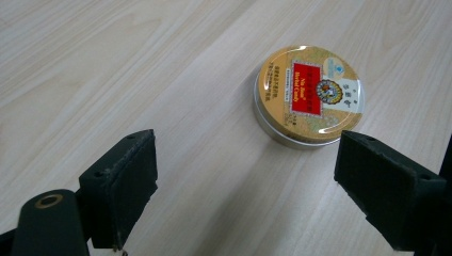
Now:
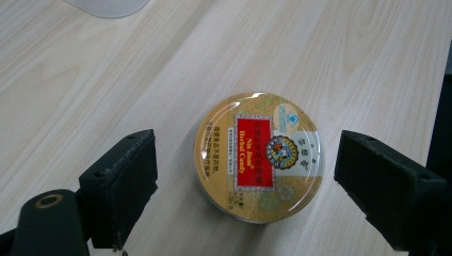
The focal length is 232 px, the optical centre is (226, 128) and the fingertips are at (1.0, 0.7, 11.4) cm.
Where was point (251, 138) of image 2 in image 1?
[304, 78]
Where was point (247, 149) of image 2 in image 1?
[301, 86]
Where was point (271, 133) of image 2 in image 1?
[320, 77]
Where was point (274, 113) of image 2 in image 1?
[324, 63]
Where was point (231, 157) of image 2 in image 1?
[288, 89]
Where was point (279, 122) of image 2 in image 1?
[328, 70]
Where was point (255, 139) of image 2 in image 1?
[307, 79]
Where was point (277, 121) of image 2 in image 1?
[326, 69]
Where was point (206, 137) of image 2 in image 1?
[268, 72]
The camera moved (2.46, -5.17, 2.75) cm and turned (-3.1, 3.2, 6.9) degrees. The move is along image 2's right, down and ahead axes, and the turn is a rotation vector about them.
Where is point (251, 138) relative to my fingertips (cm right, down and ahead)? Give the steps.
In image 1: (304, 78)
Lens distortion: small
Corrected for the turn = (304, 78) rotated by (3.1, -3.2, -6.9) degrees = (284, 57)
Parallax in y = 57 - 138 = -81 px
Pixels from centre = 57 - 128 = -71 px
Depth = (focal length × move down - pixels from centre × move ahead) / parallax = (232 × (-5.17) - (-71) × 2.75) / (-81) = (-1199.44 - (-195.25)) / (-81) = -1004.19 / (-81) = 12.4 cm
Right of the camera = (x - centre x) × depth / focal length = (251 - 226) × 12.4 / 232 = 1.3 cm
Down from the camera = (y - centre y) × depth / focal length = (138 - 128) × 12.4 / 232 = 0.5 cm
From the fingertips = (right, down, depth) - fingertips = (1.3, 0.5, 12.4) - (1.0, 0.7, 11.4) = (0.3, -0.2, 1.0) cm
Between the fingers? maybe
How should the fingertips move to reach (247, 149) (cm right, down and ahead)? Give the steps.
In image 1: (301, 86)
Lens distortion: small
Corrected for the turn = (301, 86) rotated by (3.1, -3.2, -6.9) degrees = (281, 66)
Parallax in y = 66 - 149 = -83 px
Pixels from centre = 66 - 128 = -62 px
Depth = (focal length × move down - pixels from centre × move ahead) / parallax = (232 × (-5.17) - (-62) × 2.75) / (-83) = (-1199.44 - (-170.5)) / (-83) = -1028.94 / (-83) = 12.4 cm
Right of the camera = (x - centre x) × depth / focal length = (247 - 226) × 12.4 / 232 = 1.1 cm
Down from the camera = (y - centre y) × depth / focal length = (149 - 128) × 12.4 / 232 = 1.1 cm
From the fingertips = (right, down, depth) - fingertips = (1.1, 1.1, 12.4) - (1.0, 0.7, 11.4) = (0.1, 0.4, 1.0) cm
Between the fingers? maybe
